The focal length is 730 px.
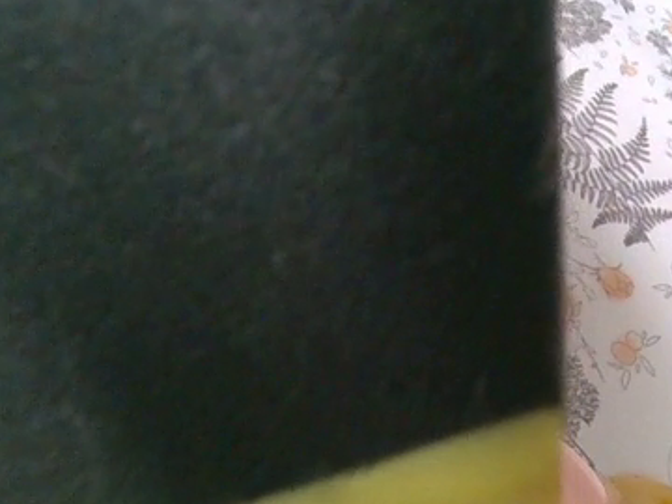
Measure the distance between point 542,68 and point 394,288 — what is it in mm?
15

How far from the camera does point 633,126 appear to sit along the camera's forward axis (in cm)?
41.8

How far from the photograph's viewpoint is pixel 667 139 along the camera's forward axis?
1.368ft

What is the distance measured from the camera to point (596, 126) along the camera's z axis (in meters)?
0.413

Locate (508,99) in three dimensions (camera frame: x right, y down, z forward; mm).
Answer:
(10, -9, 40)

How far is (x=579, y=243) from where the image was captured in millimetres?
367

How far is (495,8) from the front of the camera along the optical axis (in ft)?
0.127

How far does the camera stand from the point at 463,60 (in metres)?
0.040

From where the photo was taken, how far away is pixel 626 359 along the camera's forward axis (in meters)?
0.334

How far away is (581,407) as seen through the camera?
0.318 meters

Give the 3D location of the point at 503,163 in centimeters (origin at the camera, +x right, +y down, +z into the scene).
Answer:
(1.0, -0.5, 4.1)

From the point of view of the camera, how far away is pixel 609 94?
429 millimetres

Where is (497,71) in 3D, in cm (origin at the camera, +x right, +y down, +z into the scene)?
(0.9, -1.0, 4.0)
